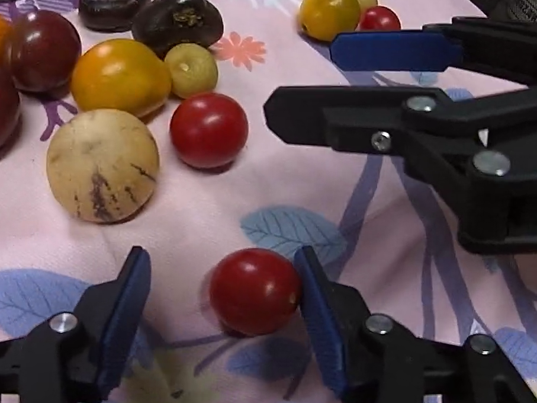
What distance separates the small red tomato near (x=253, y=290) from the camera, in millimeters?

101 millimeters

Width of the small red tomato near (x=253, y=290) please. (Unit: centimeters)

2.9 centimeters

